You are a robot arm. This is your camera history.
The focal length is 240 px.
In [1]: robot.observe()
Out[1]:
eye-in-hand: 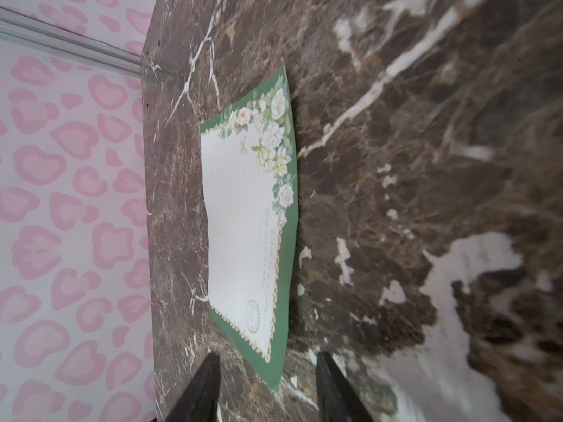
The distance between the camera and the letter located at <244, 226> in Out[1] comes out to 17.5cm.
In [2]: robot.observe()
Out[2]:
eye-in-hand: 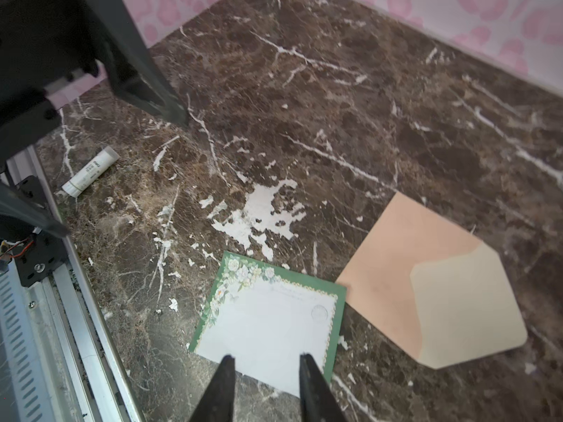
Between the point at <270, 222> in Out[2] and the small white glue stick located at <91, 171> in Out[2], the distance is 32.3cm.
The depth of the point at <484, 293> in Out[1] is 7.5cm.
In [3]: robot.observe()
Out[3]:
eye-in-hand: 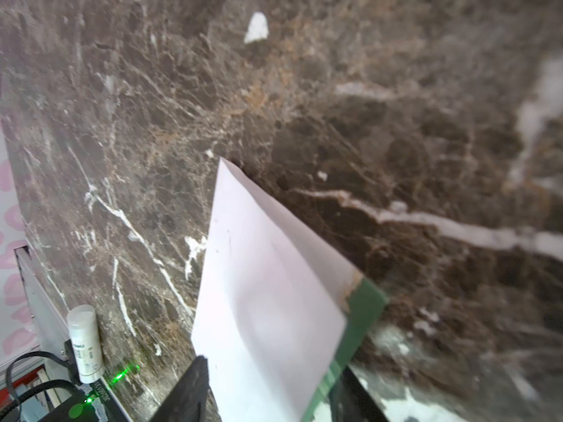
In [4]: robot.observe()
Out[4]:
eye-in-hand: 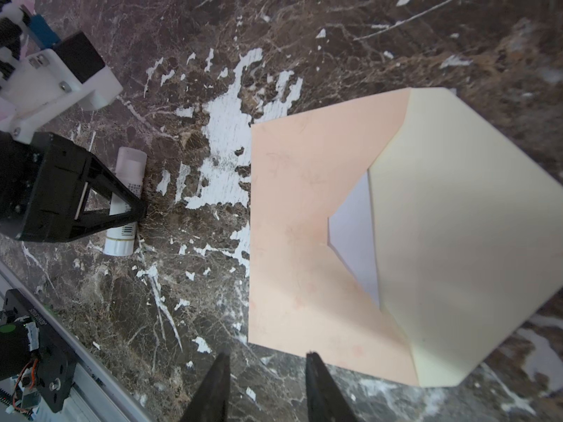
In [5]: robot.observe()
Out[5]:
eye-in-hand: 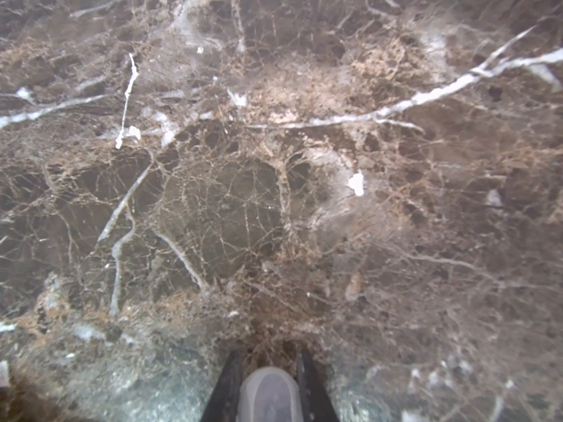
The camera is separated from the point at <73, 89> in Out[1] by 45.6cm.
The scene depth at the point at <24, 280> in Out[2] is 33.2cm.
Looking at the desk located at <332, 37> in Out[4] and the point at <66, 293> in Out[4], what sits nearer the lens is the desk located at <332, 37> in Out[4].
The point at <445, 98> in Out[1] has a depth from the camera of 8.1cm.
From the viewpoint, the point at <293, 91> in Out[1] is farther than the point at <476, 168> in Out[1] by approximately 6.0cm.
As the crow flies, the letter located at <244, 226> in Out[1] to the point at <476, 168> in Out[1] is 13.3cm.
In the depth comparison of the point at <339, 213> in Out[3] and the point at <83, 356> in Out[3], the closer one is the point at <339, 213> in Out[3].
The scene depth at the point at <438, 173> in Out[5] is 12.7cm.
